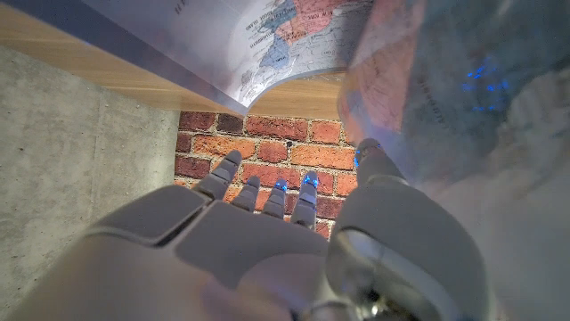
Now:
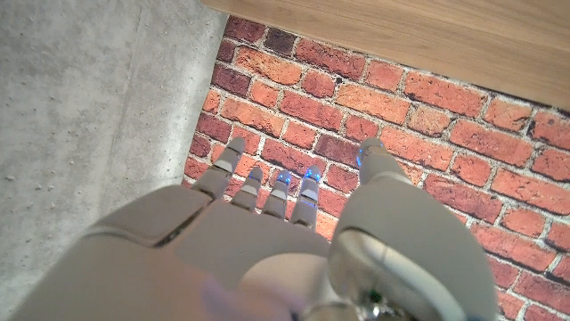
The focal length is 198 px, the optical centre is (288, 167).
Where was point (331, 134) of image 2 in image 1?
[294, 192]
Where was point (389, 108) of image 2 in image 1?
[338, 158]
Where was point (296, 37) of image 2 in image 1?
[244, 117]
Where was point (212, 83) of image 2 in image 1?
[175, 174]
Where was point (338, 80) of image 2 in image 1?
[289, 144]
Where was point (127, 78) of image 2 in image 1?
[90, 202]
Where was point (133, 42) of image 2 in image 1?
[91, 169]
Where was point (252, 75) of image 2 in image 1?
[211, 157]
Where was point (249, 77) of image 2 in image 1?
[209, 160]
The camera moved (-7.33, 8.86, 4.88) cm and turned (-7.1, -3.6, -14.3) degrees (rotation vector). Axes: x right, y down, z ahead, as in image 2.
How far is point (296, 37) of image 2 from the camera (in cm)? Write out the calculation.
Match in image 1: (244, 117)
Lens distortion: small, but non-square pixels can throw off triangulation
Depth by eye ~ 55.2 cm
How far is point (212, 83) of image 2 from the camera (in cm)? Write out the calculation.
Match in image 1: (175, 174)
Lens distortion: small, but non-square pixels can throw off triangulation
Depth by eye ~ 59.9 cm
